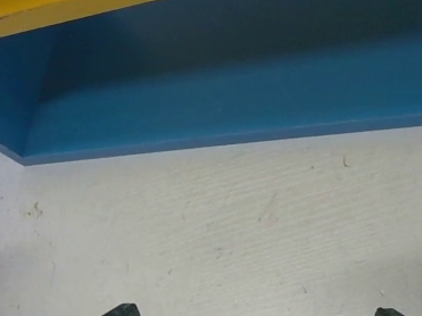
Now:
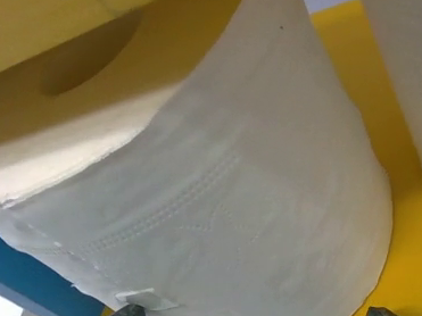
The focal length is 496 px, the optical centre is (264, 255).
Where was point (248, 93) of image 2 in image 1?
out of view
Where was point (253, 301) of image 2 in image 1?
out of view
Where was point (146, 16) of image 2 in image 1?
out of view
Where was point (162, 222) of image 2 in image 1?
out of view
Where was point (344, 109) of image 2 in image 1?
out of view
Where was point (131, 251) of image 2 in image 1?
out of view
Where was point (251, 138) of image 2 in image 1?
out of view
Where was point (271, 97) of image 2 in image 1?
out of view
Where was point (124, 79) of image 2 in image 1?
out of view
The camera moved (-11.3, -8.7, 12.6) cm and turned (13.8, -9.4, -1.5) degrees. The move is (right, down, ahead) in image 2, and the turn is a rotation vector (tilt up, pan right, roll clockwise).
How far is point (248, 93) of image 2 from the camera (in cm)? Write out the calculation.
Match in image 1: out of view, so can't triangulate
Depth ~ 10.6 cm
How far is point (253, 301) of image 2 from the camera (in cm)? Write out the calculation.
Match in image 1: out of view, so can't triangulate
Depth ~ 14.3 cm
